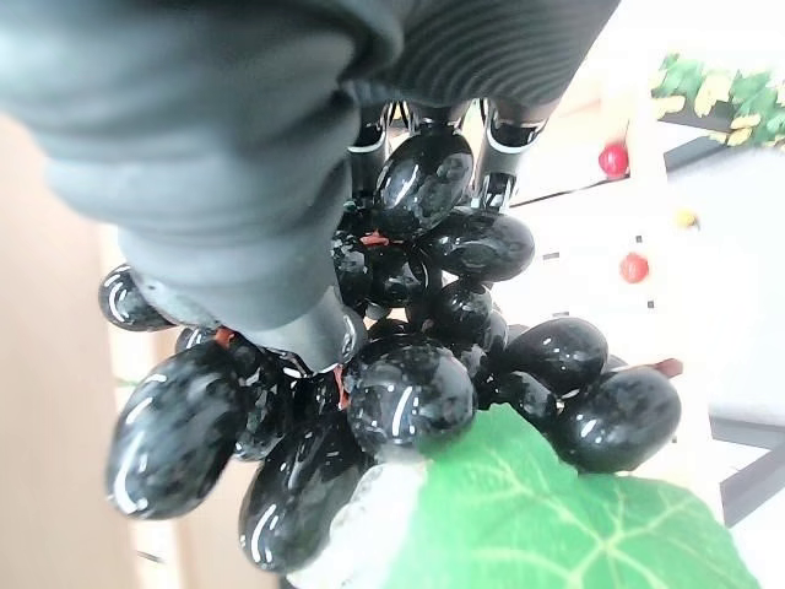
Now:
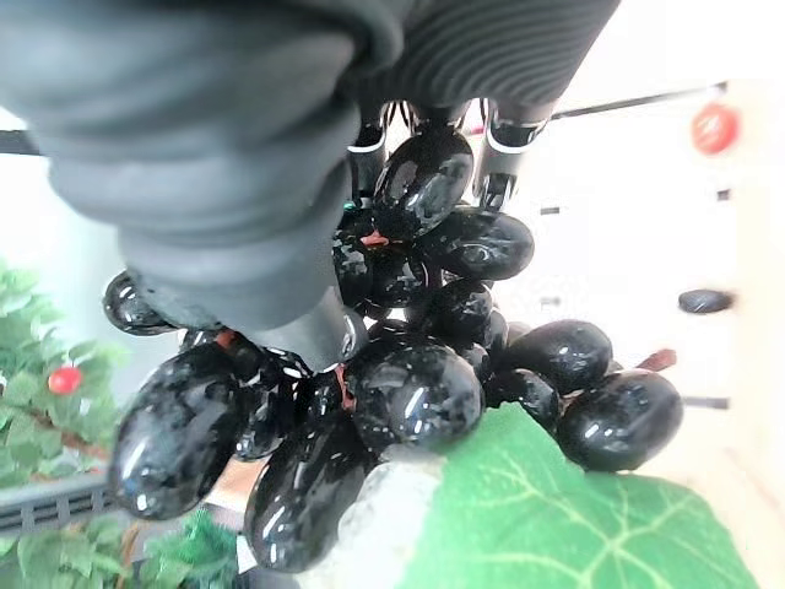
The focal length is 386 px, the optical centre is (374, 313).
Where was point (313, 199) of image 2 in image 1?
on the gripper
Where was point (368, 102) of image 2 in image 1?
on the gripper
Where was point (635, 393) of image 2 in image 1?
on the gripper
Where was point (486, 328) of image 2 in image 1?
on the gripper
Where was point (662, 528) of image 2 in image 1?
on the gripper
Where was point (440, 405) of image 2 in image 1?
moved
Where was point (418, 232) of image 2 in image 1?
on the gripper
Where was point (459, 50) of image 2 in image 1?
on the gripper
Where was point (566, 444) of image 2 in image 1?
on the gripper
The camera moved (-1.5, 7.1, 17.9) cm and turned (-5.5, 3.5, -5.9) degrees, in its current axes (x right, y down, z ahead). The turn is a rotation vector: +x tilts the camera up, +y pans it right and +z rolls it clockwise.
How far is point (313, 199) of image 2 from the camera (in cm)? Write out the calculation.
In image 1: it moves with the camera, so can't triangulate
Depth by eye ≈ 5.6 cm
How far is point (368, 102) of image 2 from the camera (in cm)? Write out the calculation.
In image 1: it moves with the camera, so can't triangulate
Depth by eye ≈ 7.4 cm
